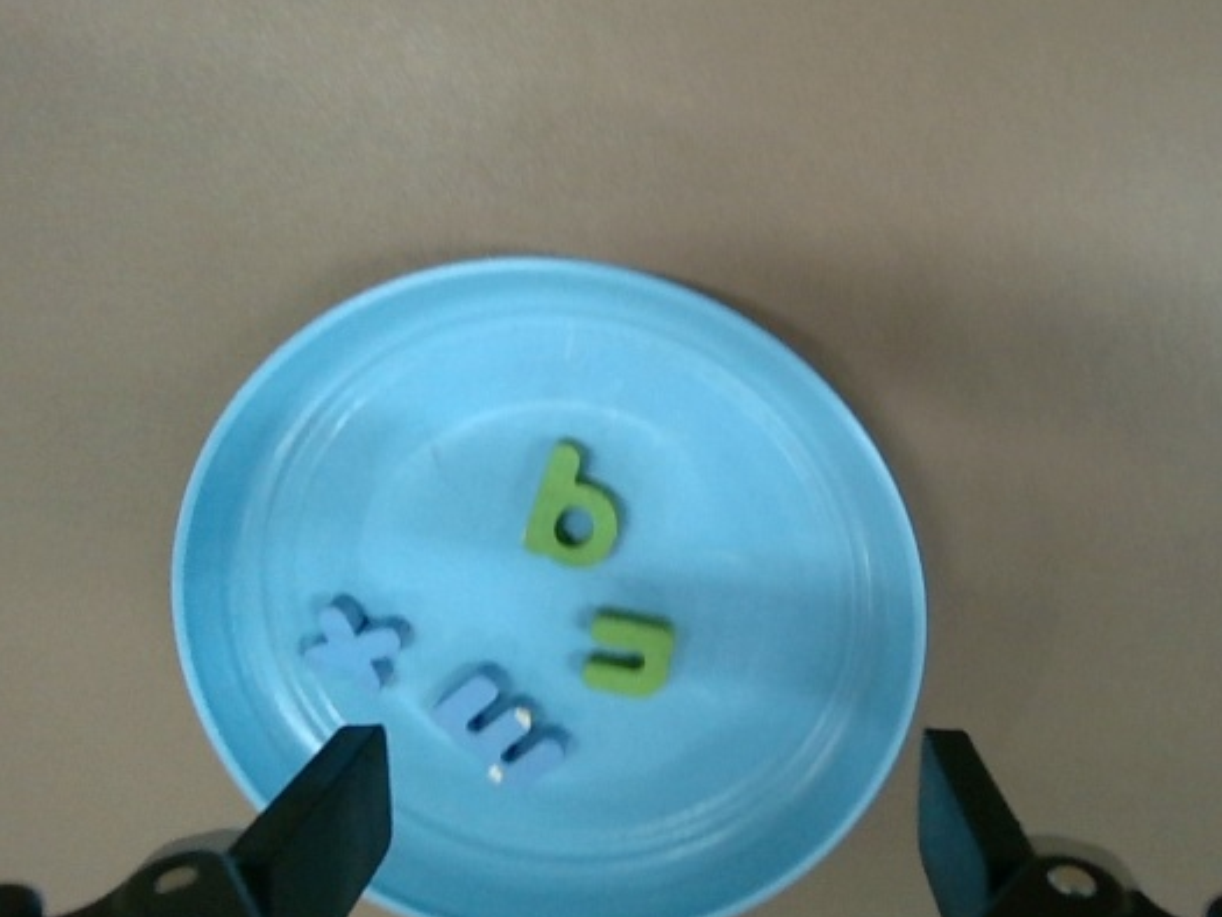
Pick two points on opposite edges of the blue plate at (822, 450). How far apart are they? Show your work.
Real span: about 19.7 cm
Opposite edges: (173, 605), (925, 605)
Apparent span = 925 - 173 = 752 px
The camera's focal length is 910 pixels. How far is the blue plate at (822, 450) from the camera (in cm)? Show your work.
Distance from the camera = focal length * real span / apparent span = 910 * 19.7 / 752 = 23.8 cm
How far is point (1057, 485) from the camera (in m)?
0.254
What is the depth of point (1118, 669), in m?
0.268
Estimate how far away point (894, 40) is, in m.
0.225
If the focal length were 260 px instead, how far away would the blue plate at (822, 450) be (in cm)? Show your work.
Distance from the camera = focal length * real span / apparent span = 260 * 19.7 / 752 = 6.8 cm
